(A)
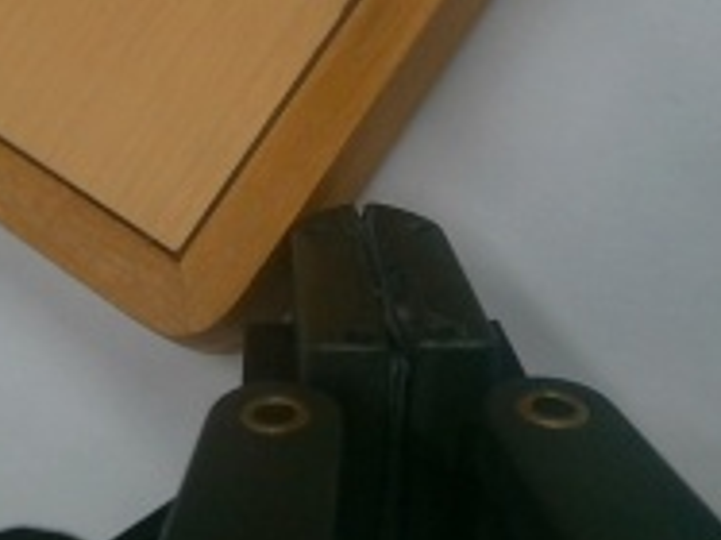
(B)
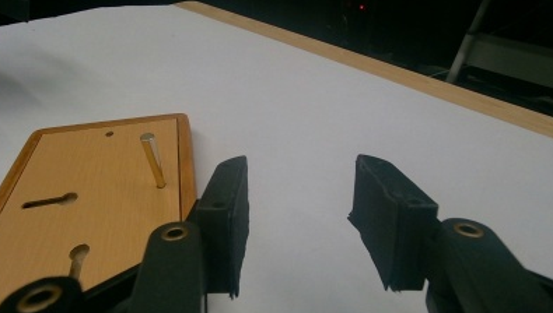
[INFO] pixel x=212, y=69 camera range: 381 millimetres
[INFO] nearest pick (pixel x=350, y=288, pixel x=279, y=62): Pixel x=350, y=288
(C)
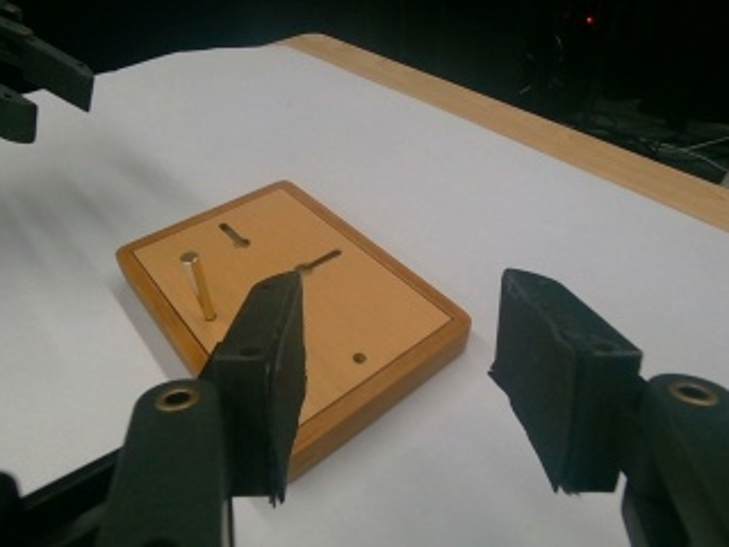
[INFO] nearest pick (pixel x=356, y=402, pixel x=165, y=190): Pixel x=356, y=402
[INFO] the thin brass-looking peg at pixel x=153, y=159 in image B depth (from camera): 182 millimetres
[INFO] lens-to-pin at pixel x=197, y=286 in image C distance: 237 millimetres
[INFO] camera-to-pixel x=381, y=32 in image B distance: 1889 millimetres
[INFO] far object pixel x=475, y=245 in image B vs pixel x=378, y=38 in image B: Pixel x=378, y=38 in image B
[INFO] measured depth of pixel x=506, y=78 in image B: 1561 millimetres
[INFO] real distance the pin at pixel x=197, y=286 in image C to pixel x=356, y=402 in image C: 95 millimetres
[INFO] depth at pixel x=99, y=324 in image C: 271 millimetres
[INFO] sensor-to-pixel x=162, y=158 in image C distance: 402 millimetres
